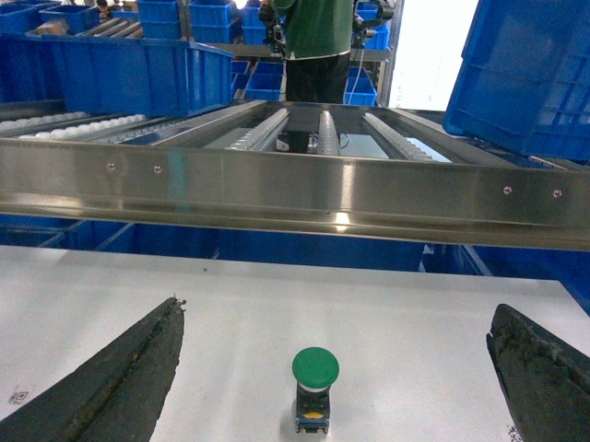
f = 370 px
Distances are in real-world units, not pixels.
The straight-line distance between pixel column 477, row 63 and pixel column 264, row 328 is 486 mm.
The actual distance between pixel column 527, row 63 and pixel column 383, row 325 is close to 375 mm.
Judging by eye, pixel column 264, row 328 is 431 mm from the camera.
The segment joining pixel column 134, row 265 and pixel column 507, row 118 has a length of 556 mm.
